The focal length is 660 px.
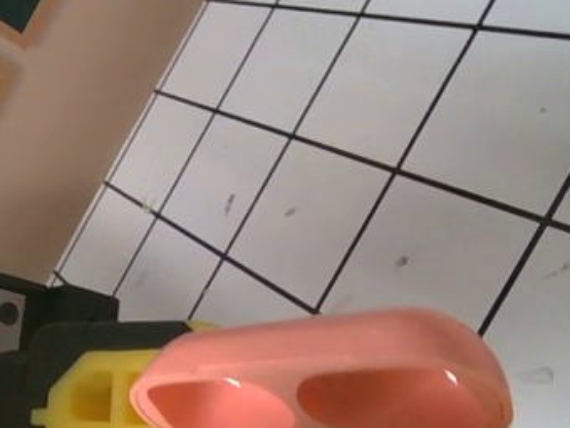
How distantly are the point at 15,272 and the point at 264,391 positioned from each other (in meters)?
0.636

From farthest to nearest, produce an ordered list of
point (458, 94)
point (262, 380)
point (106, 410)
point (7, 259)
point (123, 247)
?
point (7, 259)
point (123, 247)
point (458, 94)
point (106, 410)
point (262, 380)

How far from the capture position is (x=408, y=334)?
0.088 m

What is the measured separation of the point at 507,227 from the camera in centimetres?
35.9

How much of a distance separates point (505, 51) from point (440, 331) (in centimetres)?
35.2

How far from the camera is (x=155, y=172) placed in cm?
58.3

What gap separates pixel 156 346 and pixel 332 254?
298 millimetres

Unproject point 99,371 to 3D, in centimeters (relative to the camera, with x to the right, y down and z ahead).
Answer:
(-3.8, 3.2, 13.1)

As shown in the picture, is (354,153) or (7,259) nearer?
(354,153)

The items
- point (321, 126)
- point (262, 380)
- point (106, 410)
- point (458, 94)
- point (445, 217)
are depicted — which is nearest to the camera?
point (262, 380)

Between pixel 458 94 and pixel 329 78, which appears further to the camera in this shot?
pixel 329 78

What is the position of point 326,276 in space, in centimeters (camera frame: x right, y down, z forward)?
(2.5, 3.9, 41.8)

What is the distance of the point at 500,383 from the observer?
8.6 cm

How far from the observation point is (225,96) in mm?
563

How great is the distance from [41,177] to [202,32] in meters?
0.219

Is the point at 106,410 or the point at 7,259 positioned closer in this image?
the point at 106,410

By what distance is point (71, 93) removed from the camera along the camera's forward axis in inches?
26.04

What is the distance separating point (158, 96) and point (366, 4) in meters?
0.225

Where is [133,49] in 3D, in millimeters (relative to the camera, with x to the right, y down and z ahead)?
(-159, -171, 689)

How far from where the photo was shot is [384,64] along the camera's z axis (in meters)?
0.462

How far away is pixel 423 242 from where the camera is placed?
15.18 inches

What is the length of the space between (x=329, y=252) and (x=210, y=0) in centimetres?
32.7

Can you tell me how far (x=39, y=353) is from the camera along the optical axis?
136mm
